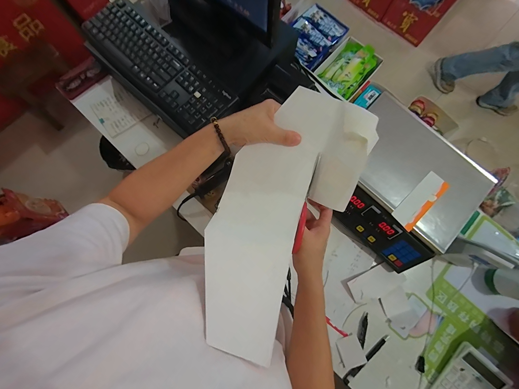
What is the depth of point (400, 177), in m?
0.501
